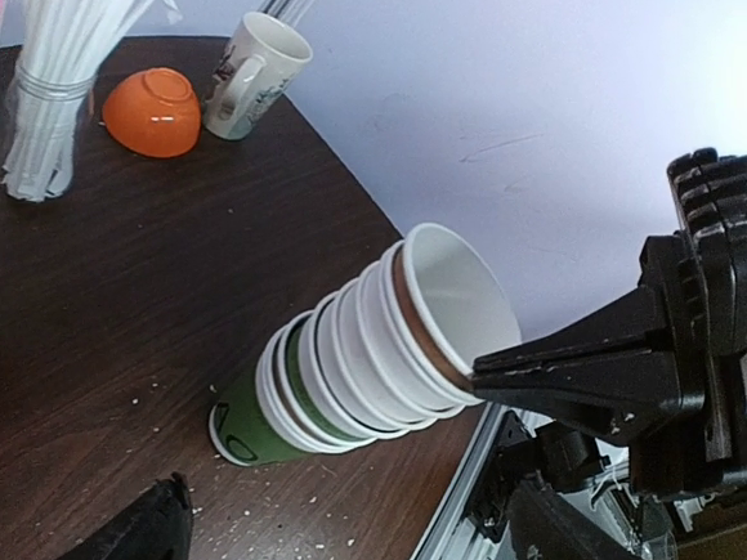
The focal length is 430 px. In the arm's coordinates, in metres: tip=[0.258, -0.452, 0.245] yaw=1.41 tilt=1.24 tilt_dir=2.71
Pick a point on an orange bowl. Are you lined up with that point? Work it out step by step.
Orange bowl: at (152, 108)
Where the gripper would land if lowered vertically: (141, 540)
Offset right in the image ≈ -0.118 m, ignoring height (the point only appears right of the landing spot because of the viewpoint)
Offset up in the image ≈ 0.362 m
Image right, in the arm's axes = (cos(yaw), sin(yaw)) = (cos(1.41), sin(1.41)) = (0.160, 0.987)
Image up, in the arm's axes = (-sin(yaw), cos(yaw)) = (-0.987, 0.160)
Move = offset right × image right + offset up × image up = -0.118 × (0.160, 0.987) + 0.362 × (-0.987, 0.160) = (-0.376, -0.059) m
New position = tip + move = (0.258, -0.452) + (-0.376, -0.059) = (-0.118, -0.511) m
Length of the move = √((-0.376)² + (-0.059)²) = 0.381 m
Lined up (within 0.02 m)? 0.381 ≥ 0.02, so no
